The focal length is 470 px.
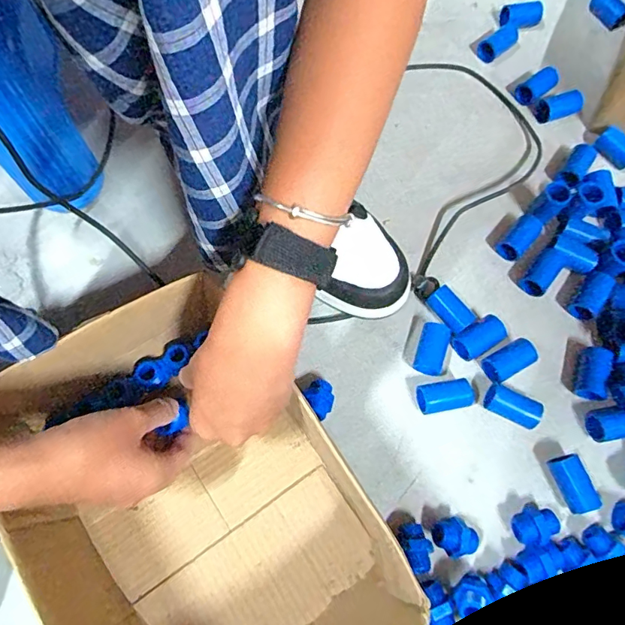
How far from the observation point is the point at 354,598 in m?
0.367

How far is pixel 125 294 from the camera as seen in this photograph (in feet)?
1.520

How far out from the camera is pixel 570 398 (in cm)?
44.0

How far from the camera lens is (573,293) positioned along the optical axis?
1.552 ft

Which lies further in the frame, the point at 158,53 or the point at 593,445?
the point at 593,445

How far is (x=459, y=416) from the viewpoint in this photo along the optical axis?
1.414 feet

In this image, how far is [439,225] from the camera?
499 mm

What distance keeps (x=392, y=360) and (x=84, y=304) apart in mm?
303

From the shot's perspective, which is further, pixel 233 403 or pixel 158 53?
pixel 233 403

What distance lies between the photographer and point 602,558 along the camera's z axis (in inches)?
14.74

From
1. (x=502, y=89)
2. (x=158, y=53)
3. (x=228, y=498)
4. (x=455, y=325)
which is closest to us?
(x=158, y=53)

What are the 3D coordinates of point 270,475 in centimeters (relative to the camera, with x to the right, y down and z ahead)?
(-3.6, 14.0, 40.2)

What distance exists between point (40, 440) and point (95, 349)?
0.110m

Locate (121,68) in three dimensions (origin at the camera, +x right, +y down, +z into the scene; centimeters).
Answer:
(-9.7, -12.3, 23.7)

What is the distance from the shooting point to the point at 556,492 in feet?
1.359

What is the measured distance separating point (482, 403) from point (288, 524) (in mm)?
204

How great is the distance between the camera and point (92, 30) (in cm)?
21.0

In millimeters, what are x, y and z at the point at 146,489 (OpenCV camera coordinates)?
(-114, 121, 321)

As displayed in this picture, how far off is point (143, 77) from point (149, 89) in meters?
0.012

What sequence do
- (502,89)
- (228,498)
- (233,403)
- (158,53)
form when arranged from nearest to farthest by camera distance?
(158,53) → (233,403) → (228,498) → (502,89)

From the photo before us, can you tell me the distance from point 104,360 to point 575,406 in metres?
0.422

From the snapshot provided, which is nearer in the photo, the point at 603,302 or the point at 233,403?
the point at 233,403

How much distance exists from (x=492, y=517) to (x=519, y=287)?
0.729 feet
